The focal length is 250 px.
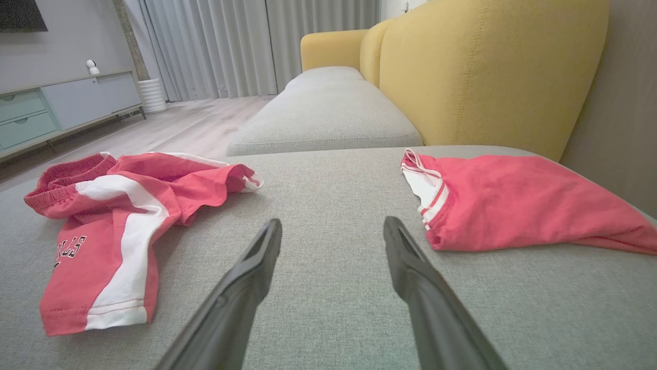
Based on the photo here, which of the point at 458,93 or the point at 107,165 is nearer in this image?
the point at 107,165

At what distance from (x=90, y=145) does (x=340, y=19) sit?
10.232 ft

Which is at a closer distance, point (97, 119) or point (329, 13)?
point (97, 119)

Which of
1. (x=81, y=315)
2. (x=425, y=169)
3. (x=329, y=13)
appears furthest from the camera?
(x=329, y=13)

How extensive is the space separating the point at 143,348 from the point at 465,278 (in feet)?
0.825

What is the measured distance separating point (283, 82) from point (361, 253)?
3.897m

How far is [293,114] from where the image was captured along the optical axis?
796 mm

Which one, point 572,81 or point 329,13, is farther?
point 329,13

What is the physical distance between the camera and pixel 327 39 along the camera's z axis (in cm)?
258.9

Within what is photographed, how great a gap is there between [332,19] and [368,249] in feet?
12.724

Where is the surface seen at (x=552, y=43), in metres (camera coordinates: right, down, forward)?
(0.449, -0.326, 0.481)

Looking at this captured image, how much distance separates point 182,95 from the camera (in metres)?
3.702

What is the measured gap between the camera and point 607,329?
16.7cm

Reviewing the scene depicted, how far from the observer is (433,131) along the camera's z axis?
67.7 centimetres

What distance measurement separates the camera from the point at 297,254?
23.4cm

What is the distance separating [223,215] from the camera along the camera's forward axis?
289mm

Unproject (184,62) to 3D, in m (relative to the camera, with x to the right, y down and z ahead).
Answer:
(-2.026, -2.005, 3.467)

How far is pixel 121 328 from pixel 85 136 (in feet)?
10.316

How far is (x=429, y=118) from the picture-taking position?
693 millimetres

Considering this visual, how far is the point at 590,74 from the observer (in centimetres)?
50.8

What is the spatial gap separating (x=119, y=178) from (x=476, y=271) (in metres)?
0.367

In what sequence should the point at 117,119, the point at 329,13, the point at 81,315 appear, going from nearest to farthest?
1. the point at 81,315
2. the point at 117,119
3. the point at 329,13

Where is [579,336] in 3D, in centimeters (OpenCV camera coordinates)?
(17.4, 9.1, 16.6)
